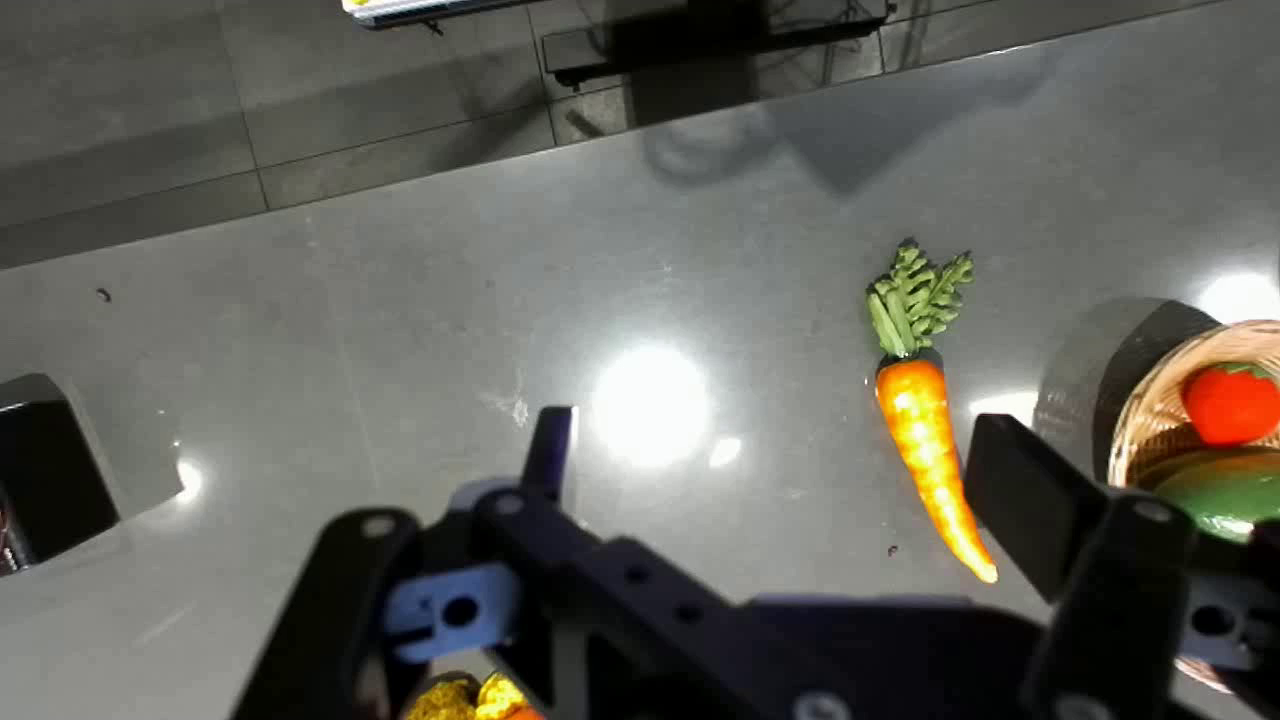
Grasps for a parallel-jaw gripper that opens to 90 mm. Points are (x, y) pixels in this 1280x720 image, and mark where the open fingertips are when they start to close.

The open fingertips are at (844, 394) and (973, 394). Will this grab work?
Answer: Yes

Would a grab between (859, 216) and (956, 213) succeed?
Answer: No

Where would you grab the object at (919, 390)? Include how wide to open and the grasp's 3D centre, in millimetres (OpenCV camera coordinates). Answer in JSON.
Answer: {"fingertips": [[860, 409], [960, 403]], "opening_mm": 61, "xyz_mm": [171, 29, 469]}

